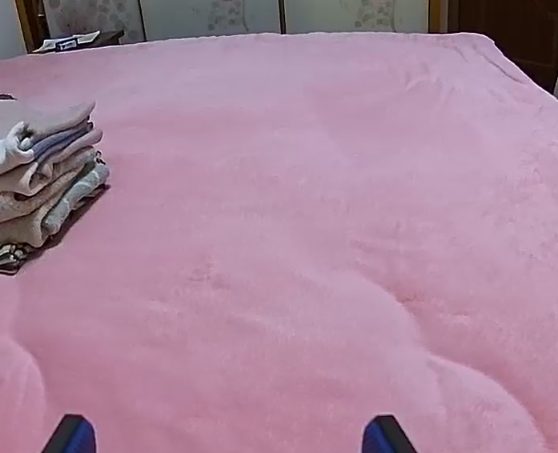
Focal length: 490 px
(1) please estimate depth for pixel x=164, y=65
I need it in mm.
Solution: 1302 mm
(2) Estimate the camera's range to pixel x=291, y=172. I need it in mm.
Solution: 670 mm
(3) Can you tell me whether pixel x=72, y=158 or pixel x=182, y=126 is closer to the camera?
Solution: Pixel x=72, y=158
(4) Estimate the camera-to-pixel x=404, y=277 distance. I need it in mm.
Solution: 470 mm
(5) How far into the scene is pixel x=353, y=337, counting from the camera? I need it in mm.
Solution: 406 mm
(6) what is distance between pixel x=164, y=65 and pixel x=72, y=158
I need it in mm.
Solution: 800 mm
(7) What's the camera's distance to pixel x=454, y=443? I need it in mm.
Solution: 313 mm
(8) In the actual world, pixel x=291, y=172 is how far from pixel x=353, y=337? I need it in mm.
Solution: 316 mm
